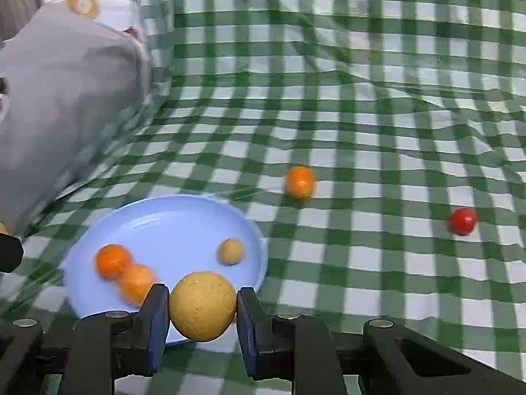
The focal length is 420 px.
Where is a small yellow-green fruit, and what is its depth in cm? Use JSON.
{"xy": [202, 299], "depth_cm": 13.2}
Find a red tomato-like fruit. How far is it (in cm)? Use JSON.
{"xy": [464, 220], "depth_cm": 39.8}
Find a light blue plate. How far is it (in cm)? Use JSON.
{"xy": [174, 233], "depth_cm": 46.2}
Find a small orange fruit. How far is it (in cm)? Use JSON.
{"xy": [111, 258], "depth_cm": 40.8}
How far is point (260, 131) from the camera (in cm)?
61.4
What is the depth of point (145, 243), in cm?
45.4
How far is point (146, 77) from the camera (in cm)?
70.5
